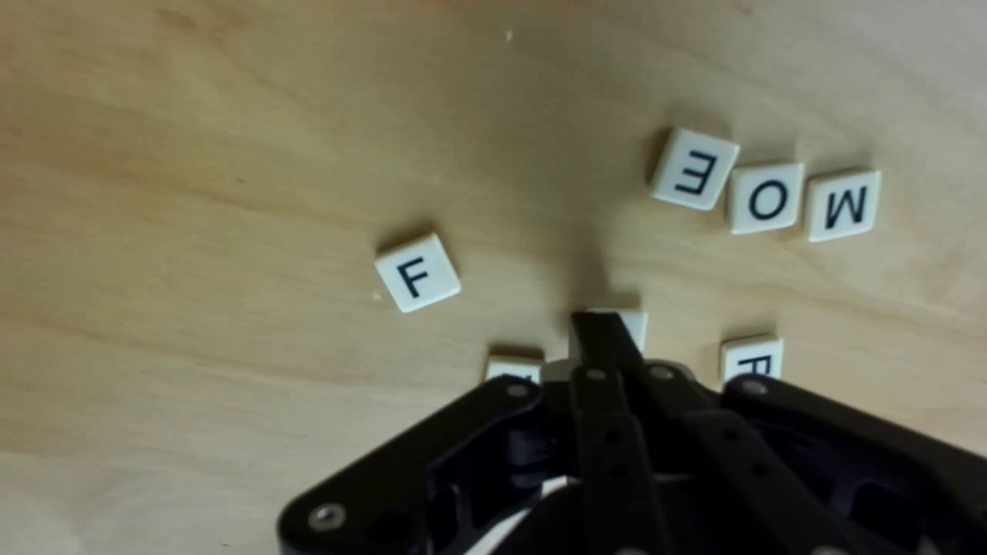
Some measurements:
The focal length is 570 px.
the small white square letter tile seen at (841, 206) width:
2.1 cm.
